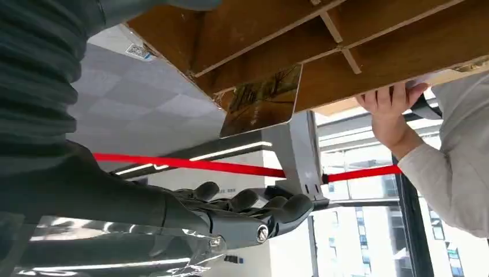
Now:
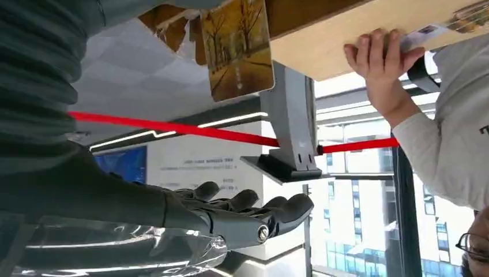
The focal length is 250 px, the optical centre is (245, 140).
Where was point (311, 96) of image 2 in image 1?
[313, 125]
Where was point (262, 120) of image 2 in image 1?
[263, 150]
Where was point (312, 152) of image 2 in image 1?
[318, 182]
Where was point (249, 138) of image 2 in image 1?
[253, 170]
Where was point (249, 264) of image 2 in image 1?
out of view
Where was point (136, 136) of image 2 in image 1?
[136, 169]
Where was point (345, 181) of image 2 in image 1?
[348, 207]
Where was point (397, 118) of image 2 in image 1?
[402, 149]
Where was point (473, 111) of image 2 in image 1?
[479, 140]
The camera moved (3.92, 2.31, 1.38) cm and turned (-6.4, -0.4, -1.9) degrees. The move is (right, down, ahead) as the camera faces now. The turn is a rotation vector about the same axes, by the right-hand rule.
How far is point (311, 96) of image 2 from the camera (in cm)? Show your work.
Match in image 1: (313, 125)
Lens distortion: small
Corrected for the turn = (313, 125) rotated by (6.4, 0.4, 1.9) degrees = (317, 99)
Shift in x = 317 - 311 = 6 px, too small to triangulate
Estimated depth ≈ 163.2 cm
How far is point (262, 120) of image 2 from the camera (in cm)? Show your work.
Match in image 1: (263, 150)
Lens distortion: small
Corrected for the turn = (263, 150) rotated by (6.4, 0.4, 1.9) degrees = (265, 123)
Shift in x = 265 - 262 = 3 px, too small to triangulate
Estimated depth ≈ 333.5 cm
